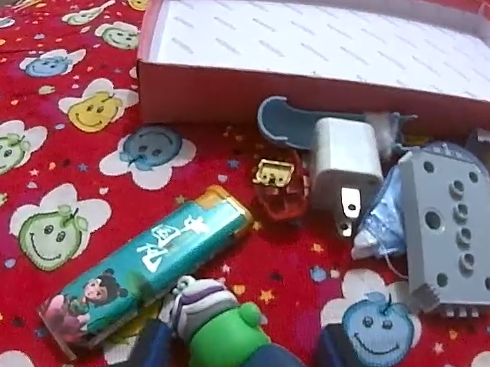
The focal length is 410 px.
| true width of the white charger plug (inches) | 1.1 |
| camera range to the teal lighter (inches) | 4.7 |
| 3D dist the teal lighter at column 93, row 306 to the white charger plug at column 343, row 171 (inches) | 3.8 |
